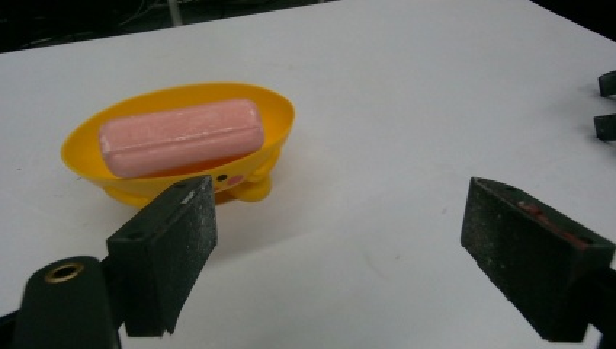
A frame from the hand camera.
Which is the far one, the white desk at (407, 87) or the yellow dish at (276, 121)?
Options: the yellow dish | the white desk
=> the white desk
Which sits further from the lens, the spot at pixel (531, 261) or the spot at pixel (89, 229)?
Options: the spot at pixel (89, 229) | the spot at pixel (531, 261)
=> the spot at pixel (89, 229)
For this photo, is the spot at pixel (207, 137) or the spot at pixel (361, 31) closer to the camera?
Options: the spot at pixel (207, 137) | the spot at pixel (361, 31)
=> the spot at pixel (207, 137)
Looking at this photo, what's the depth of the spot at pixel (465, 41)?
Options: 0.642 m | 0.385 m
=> 0.385 m
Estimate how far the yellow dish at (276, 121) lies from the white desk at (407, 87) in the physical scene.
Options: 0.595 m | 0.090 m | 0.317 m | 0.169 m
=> 0.169 m
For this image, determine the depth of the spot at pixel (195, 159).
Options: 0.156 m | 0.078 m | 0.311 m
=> 0.156 m
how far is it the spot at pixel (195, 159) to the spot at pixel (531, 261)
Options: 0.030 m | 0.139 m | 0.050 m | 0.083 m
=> 0.139 m
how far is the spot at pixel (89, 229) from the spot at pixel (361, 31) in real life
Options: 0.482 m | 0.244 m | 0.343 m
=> 0.343 m
